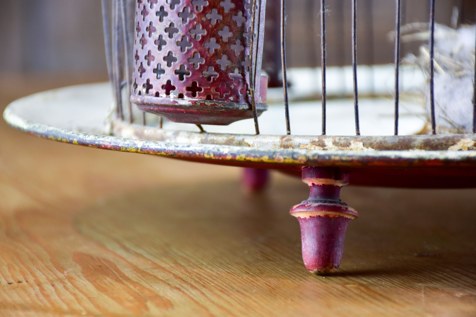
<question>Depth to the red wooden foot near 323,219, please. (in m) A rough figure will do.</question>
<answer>0.26</answer>
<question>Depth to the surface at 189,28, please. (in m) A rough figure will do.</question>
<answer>0.26</answer>
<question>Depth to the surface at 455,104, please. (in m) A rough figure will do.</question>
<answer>0.30</answer>
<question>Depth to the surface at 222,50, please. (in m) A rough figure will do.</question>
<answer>0.26</answer>
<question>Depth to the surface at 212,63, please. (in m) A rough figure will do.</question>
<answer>0.26</answer>
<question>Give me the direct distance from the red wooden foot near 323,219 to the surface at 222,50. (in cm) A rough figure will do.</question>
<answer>7</answer>
